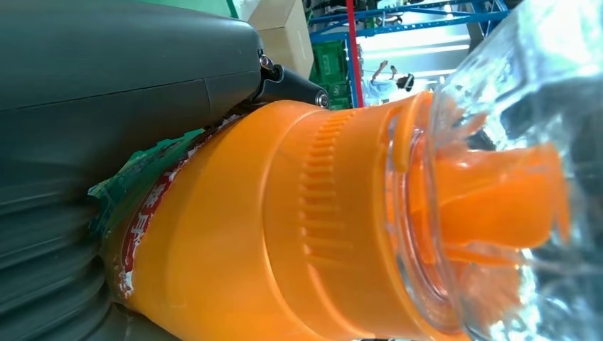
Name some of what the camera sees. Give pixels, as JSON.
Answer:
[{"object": "held bottle", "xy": [298, 228]}]

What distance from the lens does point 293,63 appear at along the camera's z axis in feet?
2.610
